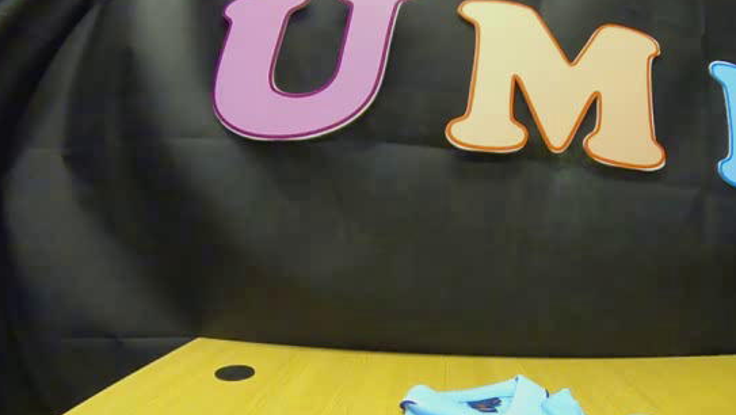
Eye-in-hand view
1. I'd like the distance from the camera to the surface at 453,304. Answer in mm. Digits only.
578
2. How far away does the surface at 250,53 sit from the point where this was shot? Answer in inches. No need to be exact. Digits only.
26
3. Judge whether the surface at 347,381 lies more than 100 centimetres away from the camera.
No.
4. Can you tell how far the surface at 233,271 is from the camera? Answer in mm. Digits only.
638
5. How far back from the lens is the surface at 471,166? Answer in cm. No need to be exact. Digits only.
59
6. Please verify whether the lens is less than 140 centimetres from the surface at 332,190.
Yes.
